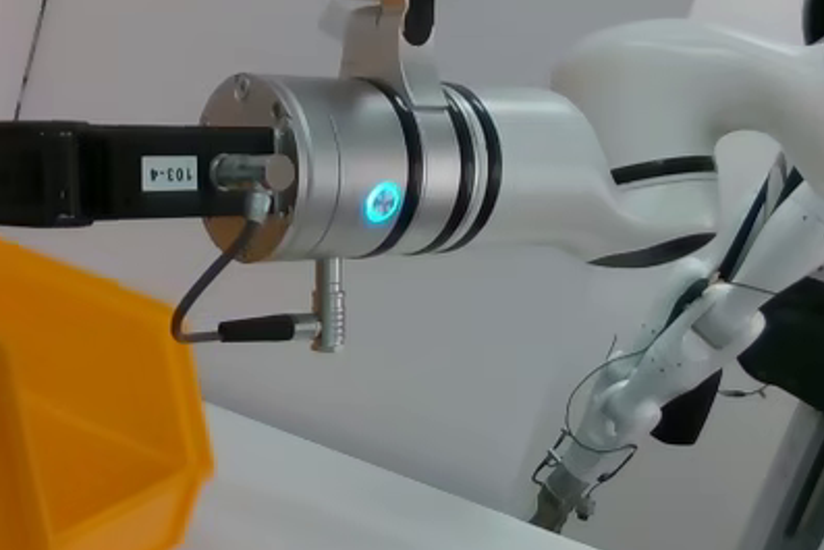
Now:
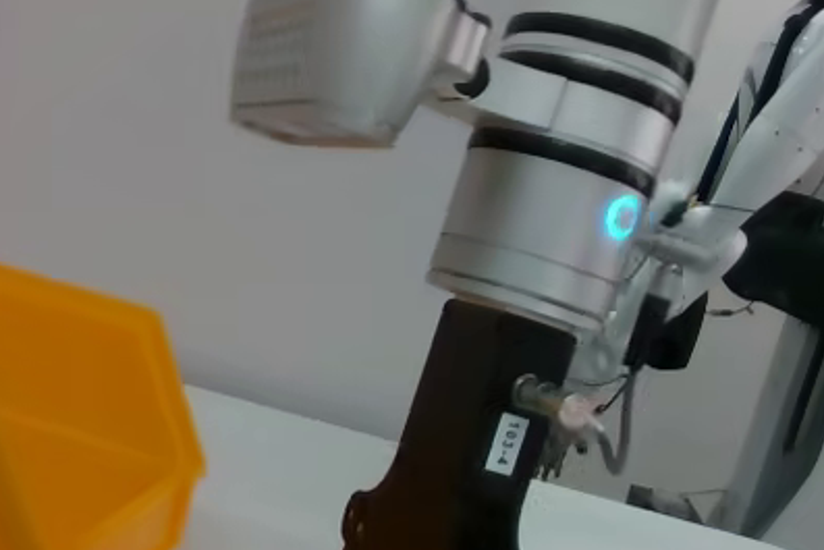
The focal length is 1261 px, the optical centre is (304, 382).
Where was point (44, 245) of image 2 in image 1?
[71, 249]
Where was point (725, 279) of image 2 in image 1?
[740, 359]
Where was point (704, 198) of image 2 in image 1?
[726, 276]
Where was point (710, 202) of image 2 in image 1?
[732, 280]
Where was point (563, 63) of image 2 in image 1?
moved
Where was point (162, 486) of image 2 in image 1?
[170, 482]
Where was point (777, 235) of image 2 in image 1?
[796, 320]
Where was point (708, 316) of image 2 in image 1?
[720, 396]
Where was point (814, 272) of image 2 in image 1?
out of view
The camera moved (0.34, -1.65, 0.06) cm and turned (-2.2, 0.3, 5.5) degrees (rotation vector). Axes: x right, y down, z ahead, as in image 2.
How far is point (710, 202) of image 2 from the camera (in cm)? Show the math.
Same point in image 1: (732, 280)
Lens distortion: small
With the camera's turn undone = (732, 280) rotated by (2.2, -0.3, -5.5) degrees = (712, 191)
Disparity in y = 191 - 202 = -11 px
Pixels from centre = 191 - 382 = -191 px
Depth = (focal length * move down - pixels from centre * move ahead) / disparity = (1261 * (-1.65) - (-191) * 0.06) / (-11) = (-2080.65 - (-11.46)) / (-11) = -2069.19 / (-11) = 188.1 cm
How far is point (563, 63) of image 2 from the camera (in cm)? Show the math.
Same point in image 1: it moved, so can't triangulate
Estimated depth: about 36.2 cm
